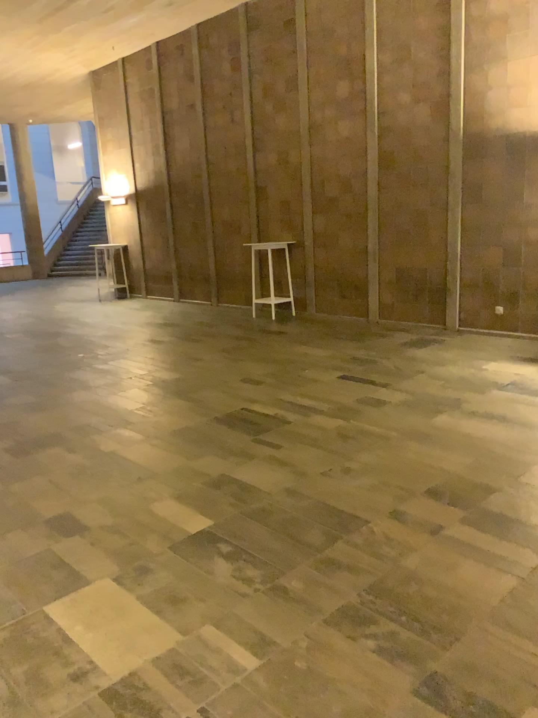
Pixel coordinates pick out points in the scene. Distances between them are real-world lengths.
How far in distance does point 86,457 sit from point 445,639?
267 centimetres

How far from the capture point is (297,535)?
9.59ft

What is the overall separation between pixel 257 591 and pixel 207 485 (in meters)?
1.12

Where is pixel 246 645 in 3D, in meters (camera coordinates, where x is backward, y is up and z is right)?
(-2.18, -1.08, -0.08)

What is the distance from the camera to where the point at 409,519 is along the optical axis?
9.92 ft

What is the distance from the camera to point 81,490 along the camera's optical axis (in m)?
3.53

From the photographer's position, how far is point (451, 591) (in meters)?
2.43

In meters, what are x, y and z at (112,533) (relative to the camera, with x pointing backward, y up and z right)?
(-3.03, -0.92, -0.79)

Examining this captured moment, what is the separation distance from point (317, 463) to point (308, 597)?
55.1 inches

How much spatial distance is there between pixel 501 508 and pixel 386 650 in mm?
1286

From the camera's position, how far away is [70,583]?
262 centimetres

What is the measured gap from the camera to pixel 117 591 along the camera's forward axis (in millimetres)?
2541

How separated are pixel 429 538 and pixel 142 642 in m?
1.39

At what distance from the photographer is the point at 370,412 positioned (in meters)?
4.67

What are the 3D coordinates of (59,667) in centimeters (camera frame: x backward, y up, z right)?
(-212, -113, -75)

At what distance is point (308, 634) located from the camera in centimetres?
223

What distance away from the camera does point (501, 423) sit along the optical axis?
170 inches
